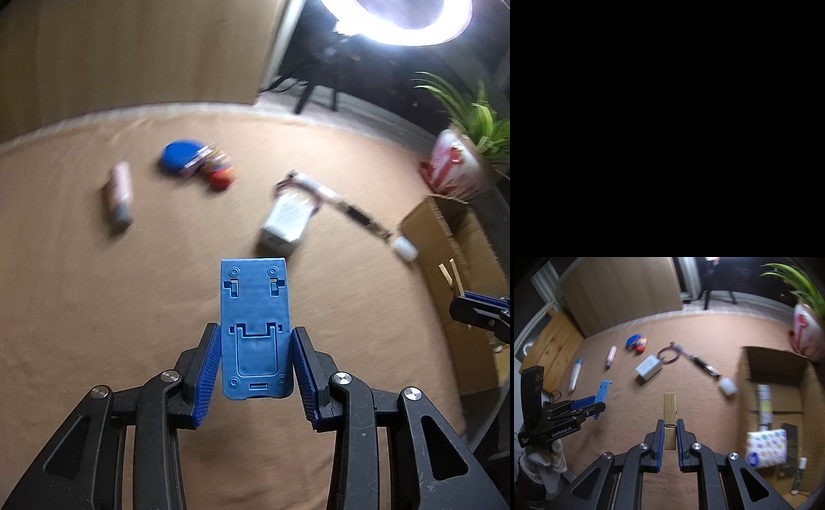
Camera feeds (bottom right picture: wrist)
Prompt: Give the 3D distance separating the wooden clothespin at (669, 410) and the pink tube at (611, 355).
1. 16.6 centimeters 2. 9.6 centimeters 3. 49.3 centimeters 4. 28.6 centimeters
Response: 4

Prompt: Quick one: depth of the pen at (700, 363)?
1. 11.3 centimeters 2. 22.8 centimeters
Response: 2

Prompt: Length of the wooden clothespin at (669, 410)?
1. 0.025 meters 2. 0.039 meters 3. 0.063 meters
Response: 3

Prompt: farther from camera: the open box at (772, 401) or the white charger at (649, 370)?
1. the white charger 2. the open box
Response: 1

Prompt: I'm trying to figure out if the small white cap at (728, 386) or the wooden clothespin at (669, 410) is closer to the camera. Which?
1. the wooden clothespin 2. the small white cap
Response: 1

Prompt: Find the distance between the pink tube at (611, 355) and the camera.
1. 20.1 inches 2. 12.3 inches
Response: 2

